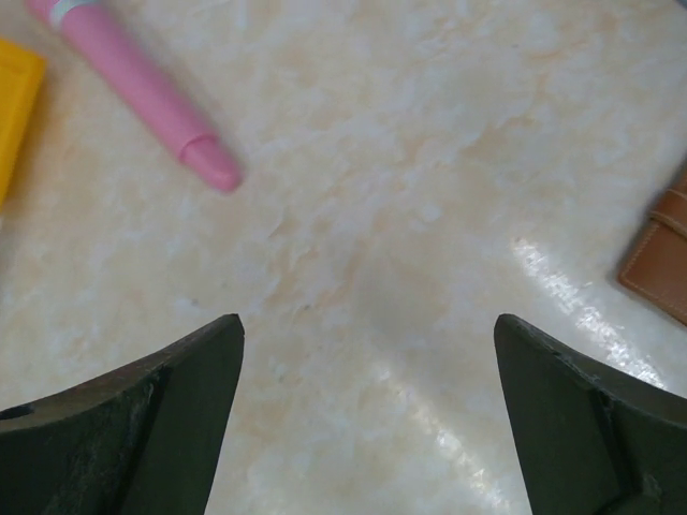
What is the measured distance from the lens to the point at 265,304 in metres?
0.329

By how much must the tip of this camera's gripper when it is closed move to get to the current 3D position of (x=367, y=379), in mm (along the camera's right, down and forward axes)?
(8, 59, 159)

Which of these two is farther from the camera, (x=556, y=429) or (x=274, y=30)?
(x=274, y=30)

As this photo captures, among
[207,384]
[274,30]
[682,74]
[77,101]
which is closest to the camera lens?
[207,384]

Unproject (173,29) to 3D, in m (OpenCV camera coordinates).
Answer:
(-0.129, -0.174, 0.364)

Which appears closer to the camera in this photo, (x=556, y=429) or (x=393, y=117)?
(x=556, y=429)

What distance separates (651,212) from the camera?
264mm

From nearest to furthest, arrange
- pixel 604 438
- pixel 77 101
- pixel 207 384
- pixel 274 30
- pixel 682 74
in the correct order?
pixel 604 438 → pixel 207 384 → pixel 682 74 → pixel 274 30 → pixel 77 101

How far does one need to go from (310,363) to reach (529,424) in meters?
0.218

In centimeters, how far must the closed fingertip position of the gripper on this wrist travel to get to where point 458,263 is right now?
16.7

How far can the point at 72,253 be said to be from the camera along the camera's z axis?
36.8 cm

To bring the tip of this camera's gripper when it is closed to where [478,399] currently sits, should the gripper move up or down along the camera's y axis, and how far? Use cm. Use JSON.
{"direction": "down", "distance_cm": 7.0}

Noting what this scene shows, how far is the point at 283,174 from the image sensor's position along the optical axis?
333 mm

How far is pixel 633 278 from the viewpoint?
0.858 feet

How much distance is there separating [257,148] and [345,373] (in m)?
0.171

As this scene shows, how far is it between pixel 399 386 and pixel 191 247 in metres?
0.178

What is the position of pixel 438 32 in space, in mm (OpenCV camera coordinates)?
(66, -155, 316)

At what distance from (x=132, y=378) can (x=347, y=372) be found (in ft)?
0.745

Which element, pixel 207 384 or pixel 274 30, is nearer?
pixel 207 384

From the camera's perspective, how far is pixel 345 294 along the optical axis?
0.316 meters

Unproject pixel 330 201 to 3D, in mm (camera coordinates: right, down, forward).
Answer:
(-9, -39, 324)

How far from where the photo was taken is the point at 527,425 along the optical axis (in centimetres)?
11.5

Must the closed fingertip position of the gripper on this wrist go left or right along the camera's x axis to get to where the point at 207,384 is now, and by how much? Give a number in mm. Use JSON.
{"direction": "left", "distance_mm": 42}

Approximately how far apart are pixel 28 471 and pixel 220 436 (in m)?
0.075

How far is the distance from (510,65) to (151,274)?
292 millimetres

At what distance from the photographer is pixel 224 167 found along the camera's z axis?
32.4 cm

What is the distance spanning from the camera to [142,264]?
0.353m
